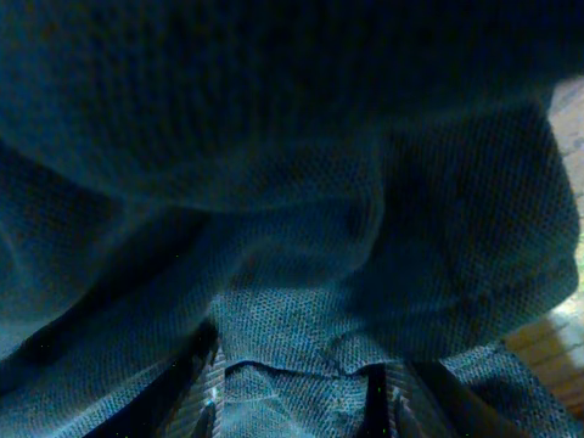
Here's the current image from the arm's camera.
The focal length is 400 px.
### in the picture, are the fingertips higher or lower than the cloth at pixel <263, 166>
In the picture, the fingertips appear lower than the cloth at pixel <263, 166>.

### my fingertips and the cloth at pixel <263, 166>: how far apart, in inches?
The gap is 2.1 inches.

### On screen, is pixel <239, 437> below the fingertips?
Yes.

